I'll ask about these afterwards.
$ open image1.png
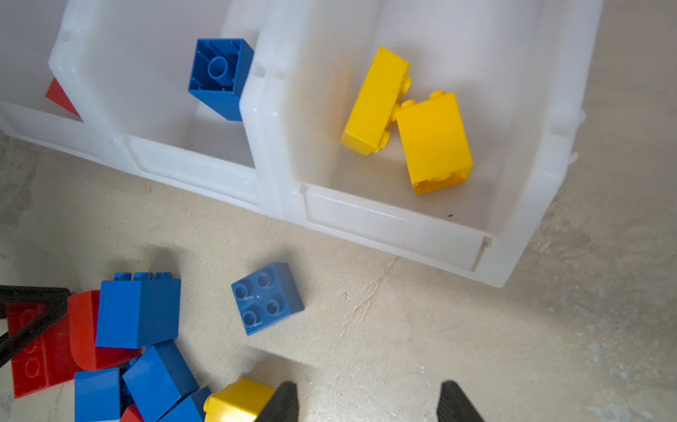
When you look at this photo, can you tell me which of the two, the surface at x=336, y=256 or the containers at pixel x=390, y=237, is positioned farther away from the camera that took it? the surface at x=336, y=256
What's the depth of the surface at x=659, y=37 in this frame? 16.2 cm
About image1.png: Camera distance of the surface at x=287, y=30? 14.3 cm
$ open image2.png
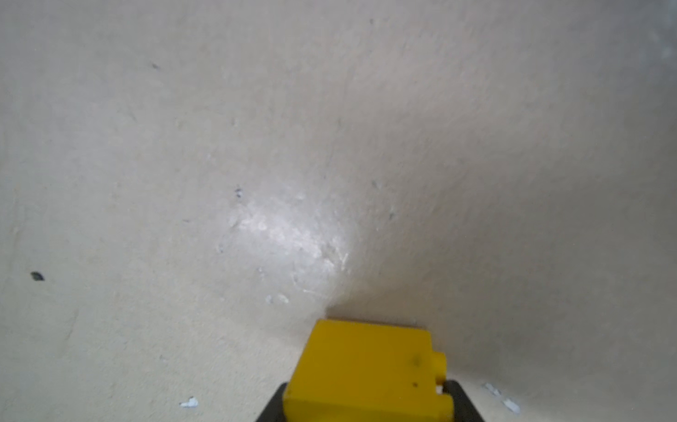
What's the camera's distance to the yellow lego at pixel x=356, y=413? 7.5 cm
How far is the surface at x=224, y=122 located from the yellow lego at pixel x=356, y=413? 8.8 cm
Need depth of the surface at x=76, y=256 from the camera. 13.5 cm
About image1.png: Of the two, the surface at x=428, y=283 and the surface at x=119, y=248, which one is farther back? the surface at x=119, y=248
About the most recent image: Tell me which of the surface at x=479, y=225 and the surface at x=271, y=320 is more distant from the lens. the surface at x=271, y=320
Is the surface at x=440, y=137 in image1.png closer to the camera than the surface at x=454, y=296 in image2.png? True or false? false
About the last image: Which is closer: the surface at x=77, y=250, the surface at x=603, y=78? the surface at x=603, y=78
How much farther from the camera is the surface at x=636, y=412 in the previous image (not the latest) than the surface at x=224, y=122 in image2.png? 3.6 cm
